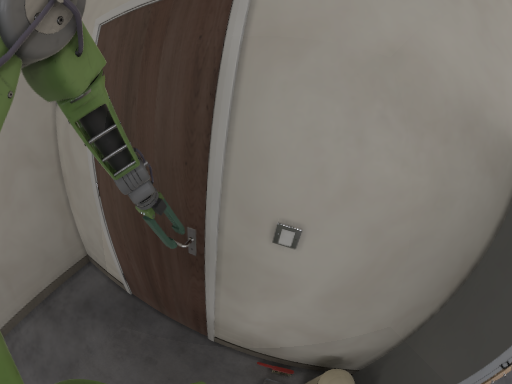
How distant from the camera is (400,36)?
318 mm

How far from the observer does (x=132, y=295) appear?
1372 mm

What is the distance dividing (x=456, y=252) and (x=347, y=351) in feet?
2.851

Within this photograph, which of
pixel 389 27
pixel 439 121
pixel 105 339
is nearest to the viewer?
pixel 389 27

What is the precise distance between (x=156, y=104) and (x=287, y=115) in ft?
1.553

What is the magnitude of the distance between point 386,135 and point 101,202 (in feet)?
4.714

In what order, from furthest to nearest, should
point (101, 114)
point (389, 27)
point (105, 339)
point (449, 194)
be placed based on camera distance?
1. point (105, 339)
2. point (449, 194)
3. point (389, 27)
4. point (101, 114)

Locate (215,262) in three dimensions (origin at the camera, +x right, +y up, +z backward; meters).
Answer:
(-0.172, -0.300, -0.798)

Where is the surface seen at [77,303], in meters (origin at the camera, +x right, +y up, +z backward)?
(-1.590, -0.993, -1.054)

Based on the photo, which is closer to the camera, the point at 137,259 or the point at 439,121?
the point at 439,121

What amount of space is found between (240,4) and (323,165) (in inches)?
21.43

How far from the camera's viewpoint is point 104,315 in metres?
1.090

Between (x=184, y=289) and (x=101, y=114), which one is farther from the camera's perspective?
(x=184, y=289)

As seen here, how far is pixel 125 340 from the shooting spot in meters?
0.981

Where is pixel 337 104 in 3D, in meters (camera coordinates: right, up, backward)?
(0.214, 0.230, -0.458)

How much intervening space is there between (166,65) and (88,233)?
5.075 feet

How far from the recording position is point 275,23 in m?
0.411

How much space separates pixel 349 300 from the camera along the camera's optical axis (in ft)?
2.260

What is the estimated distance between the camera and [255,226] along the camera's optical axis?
2.222 ft

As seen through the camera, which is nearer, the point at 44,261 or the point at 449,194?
the point at 449,194

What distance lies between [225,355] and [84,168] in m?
1.618

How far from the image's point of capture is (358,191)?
0.527m

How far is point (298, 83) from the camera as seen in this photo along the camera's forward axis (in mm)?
467
